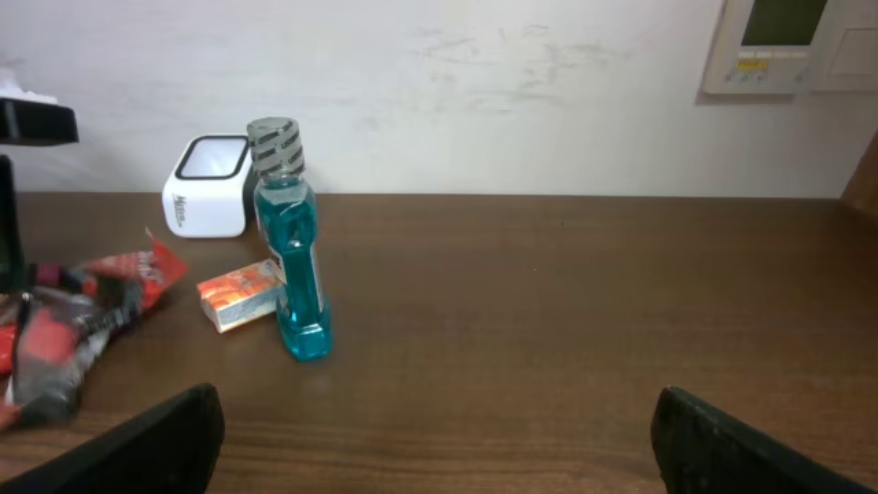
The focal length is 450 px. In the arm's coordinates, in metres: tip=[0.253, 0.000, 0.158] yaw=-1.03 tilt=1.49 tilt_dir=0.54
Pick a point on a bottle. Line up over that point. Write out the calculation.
Bottle: at (284, 198)
Where the gripper would land: below the picture
Offset right in the picture ~ -0.095 m
Offset up in the picture ~ 0.191 m
Picture right, in the arm's axes = (cos(yaw), sin(yaw)) = (cos(-1.03), sin(-1.03)) = (0.515, -0.857)
Picture up, in the arm's axes = (-sin(yaw), cos(yaw)) = (0.857, 0.515)
Move = offset right * picture right + offset up * picture up = -0.095 * (0.515, -0.857) + 0.191 * (0.857, 0.515) = (0.115, 0.180) m
New position = tip + move = (0.253, 0.000) + (0.115, 0.180) = (0.368, 0.180) m
Distance to move = sqrt(0.115**2 + 0.180**2) = 0.214 m
Lined up to begin with (within 0.02 m)? 0.214 >= 0.02, so no
